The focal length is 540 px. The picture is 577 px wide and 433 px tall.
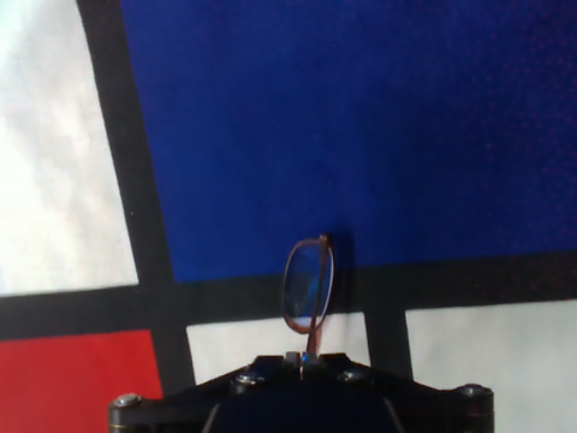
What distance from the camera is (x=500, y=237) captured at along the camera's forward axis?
0.852ft

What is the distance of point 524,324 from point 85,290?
232 mm

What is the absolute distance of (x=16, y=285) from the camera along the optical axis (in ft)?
1.026

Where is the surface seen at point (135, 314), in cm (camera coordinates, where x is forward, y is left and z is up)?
(30.4, 8.4, -5.4)

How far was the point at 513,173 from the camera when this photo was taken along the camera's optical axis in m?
0.252

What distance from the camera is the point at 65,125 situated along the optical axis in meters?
0.287

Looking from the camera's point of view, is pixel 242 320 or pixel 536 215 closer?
pixel 536 215

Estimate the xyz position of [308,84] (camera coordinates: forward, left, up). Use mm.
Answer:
(261, -10, 64)

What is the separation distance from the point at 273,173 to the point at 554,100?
136mm

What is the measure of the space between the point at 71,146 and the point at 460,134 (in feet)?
0.647

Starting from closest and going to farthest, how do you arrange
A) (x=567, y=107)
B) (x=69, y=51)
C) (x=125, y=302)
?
(x=567, y=107)
(x=69, y=51)
(x=125, y=302)

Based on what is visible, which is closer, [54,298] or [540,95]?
[540,95]

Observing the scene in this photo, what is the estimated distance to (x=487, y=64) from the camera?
245 millimetres

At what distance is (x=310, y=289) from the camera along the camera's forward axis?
28.3cm

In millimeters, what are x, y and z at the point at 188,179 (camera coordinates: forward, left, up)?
(282, 52, 19)

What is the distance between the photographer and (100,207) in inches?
11.55

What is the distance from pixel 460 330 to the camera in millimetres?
273

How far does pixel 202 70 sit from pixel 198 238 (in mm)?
86

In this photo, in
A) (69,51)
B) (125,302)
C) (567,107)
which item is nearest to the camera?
(567,107)

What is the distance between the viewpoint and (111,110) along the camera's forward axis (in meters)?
0.281

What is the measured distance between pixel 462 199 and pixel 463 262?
0.105 feet

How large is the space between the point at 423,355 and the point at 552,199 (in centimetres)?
10.1

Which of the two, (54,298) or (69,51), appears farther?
(54,298)
